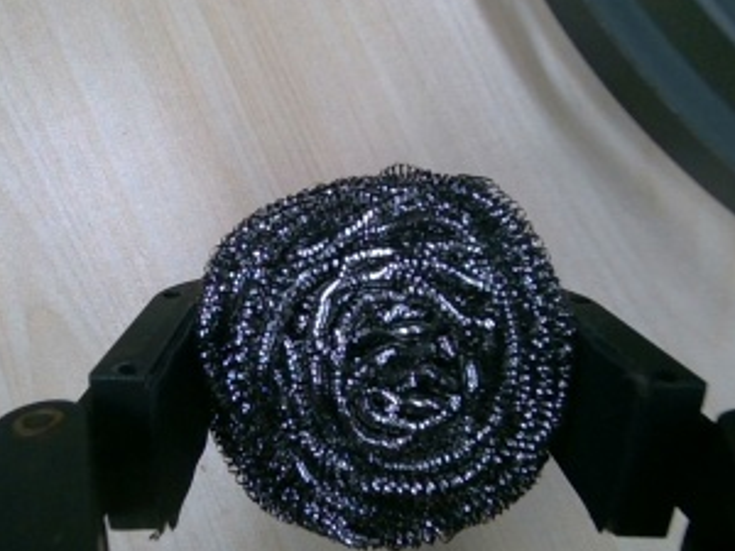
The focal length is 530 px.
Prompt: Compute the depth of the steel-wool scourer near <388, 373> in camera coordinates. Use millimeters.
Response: About 63 millimeters.

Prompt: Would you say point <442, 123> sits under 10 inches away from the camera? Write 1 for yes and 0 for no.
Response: 1

